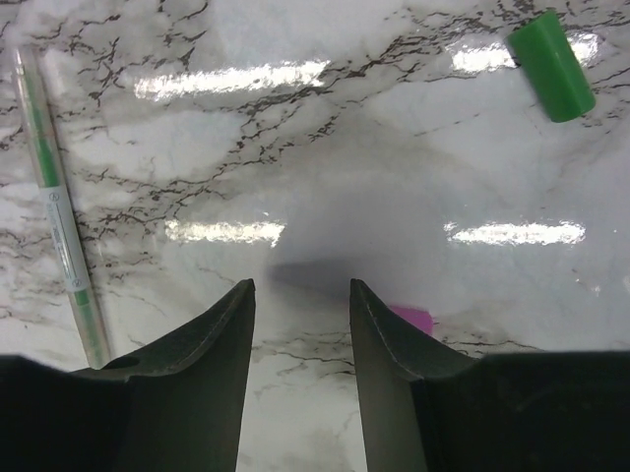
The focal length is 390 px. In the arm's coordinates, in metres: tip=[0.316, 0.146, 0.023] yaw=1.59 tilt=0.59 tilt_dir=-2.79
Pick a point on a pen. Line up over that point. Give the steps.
Pen: pixel (27, 79)
Going straight down, the gripper lands at: (307, 278)
Offset right in the image ≈ -0.112 m
Offset up in the image ≈ 0.080 m
Image right, in the arm's axes = (cos(yaw), sin(yaw)) = (cos(1.59), sin(1.59)) = (-0.019, 1.000)
Image up, in the arm's axes = (-sin(yaw), cos(yaw)) = (-1.000, -0.019)
Move = offset right · image right + offset up · image up = -0.112 · (-0.019, 1.000) + 0.080 · (-1.000, -0.019) = (-0.078, -0.114) m
Target = tip + move = (0.316, 0.146) + (-0.078, -0.114) = (0.238, 0.032) m
Distance to move = √((-0.078)² + (-0.114)²) = 0.138 m
Lined up already (within 0.02 m)? 0.138 ≥ 0.02, so no
